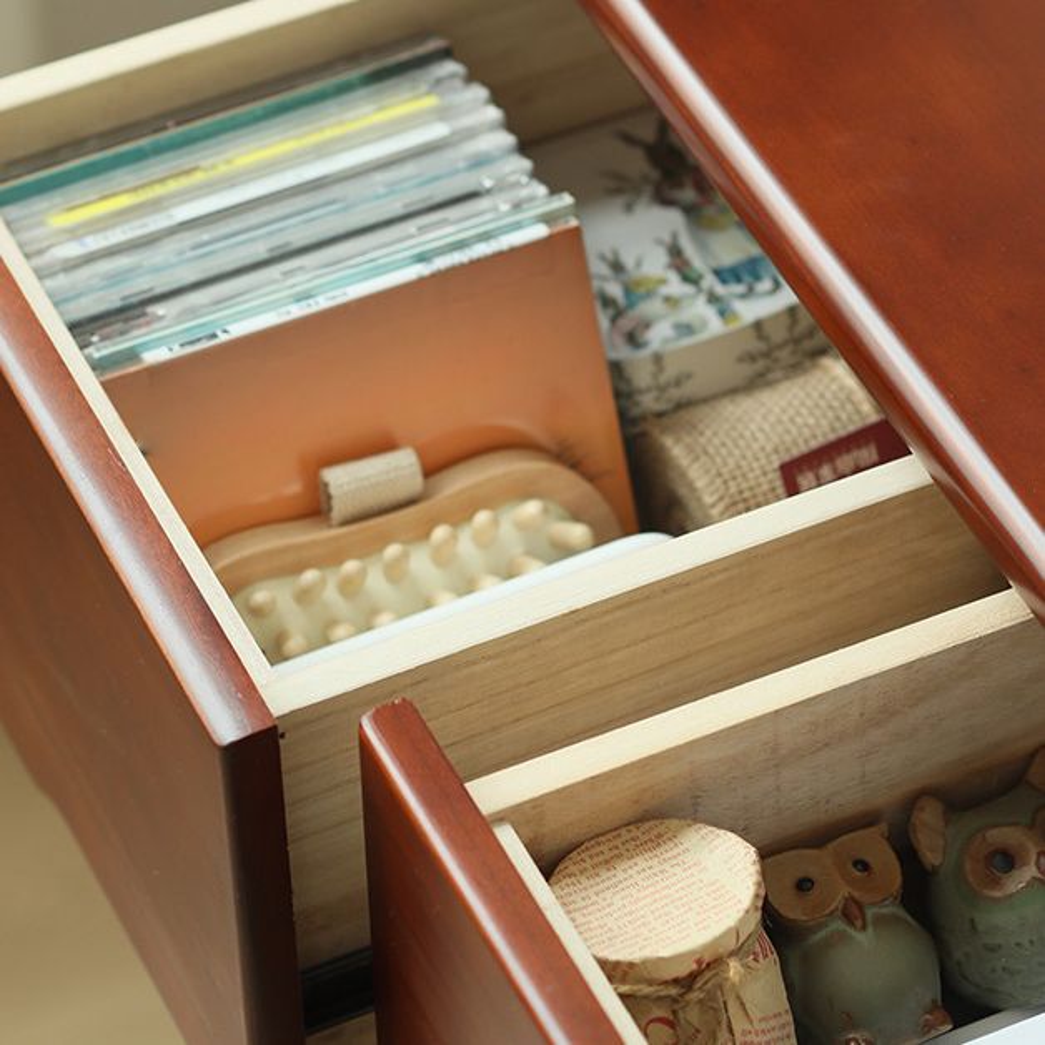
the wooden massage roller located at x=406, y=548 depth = 98.8 centimetres
